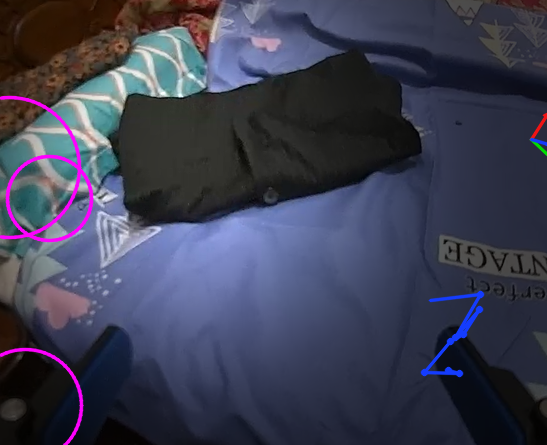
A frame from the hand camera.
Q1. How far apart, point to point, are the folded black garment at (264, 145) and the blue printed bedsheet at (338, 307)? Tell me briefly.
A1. I get 9.9 inches.

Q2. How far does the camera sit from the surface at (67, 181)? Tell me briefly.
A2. 18.1 inches, roughly.

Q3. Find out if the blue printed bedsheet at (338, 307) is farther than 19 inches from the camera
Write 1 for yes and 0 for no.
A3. 0

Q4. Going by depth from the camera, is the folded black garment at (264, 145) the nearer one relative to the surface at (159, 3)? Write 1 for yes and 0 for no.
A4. 1

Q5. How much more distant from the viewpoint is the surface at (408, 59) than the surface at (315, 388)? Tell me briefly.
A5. 13.6 inches behind.

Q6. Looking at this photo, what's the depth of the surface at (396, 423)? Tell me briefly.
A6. Maybe 9.1 inches.

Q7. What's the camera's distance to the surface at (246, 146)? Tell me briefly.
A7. It's about 18.9 inches away.

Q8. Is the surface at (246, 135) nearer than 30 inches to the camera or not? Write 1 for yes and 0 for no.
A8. 1

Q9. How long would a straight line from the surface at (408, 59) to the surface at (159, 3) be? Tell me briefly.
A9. It's about 22.9 inches.

